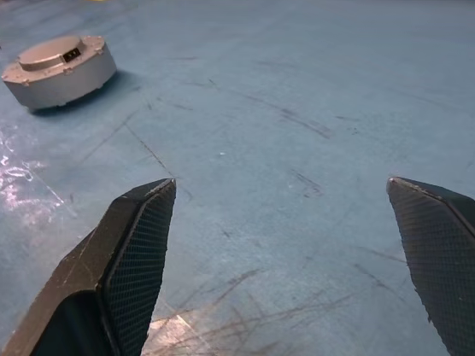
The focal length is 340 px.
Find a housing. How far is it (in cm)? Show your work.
Location: (61, 73)
Edges: (10, 91), (109, 50)
Size in pixels = √((109 − 10)² + (91 − 50)²) = 107 px
Real size ≈ 9.2 cm
Depth = focal length × real size / size in pixels = 340 × 9.2 / 107 = 29.2 cm
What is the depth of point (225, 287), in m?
0.145
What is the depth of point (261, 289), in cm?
14.1
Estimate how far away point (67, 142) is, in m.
0.259
